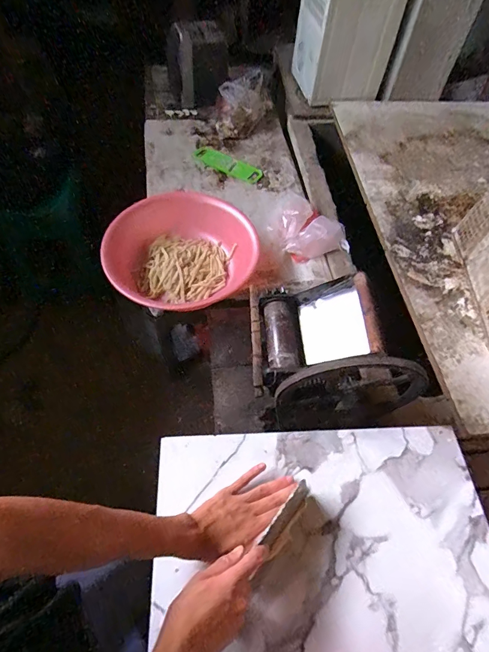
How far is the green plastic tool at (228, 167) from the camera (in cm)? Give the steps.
Opposite edges: (194, 151), (260, 180)
Real size across the view ≈ 27.6 cm
Apparent size = √((260 - 194)² + (180 - 151)²) = 72 px
Focal length ≈ 390 px
Depth = focal length · real size / apparent size = 390 · 27.6 / 72 = 149.5 cm
